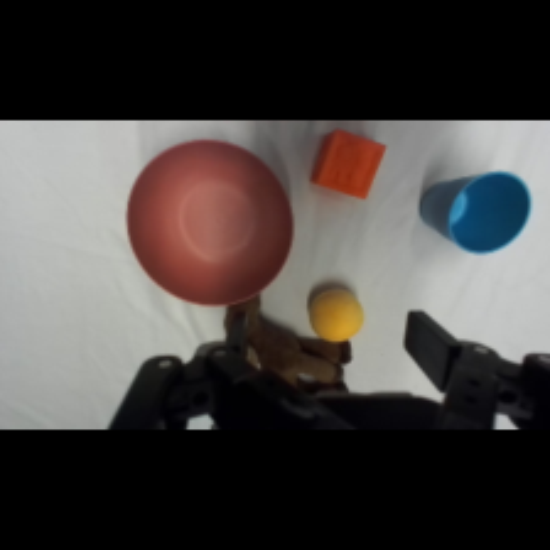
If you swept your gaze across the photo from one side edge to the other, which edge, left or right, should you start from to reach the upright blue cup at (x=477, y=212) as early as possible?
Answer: right
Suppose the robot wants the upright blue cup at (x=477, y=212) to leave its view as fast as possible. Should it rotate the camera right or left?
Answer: left
